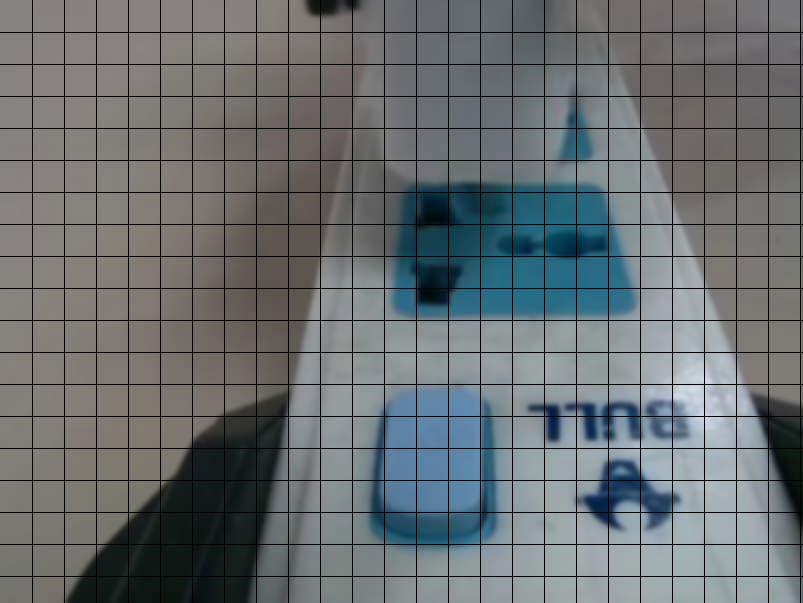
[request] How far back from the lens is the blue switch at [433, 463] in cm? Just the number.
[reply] 7.5
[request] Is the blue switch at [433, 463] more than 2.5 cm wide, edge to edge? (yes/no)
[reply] No.
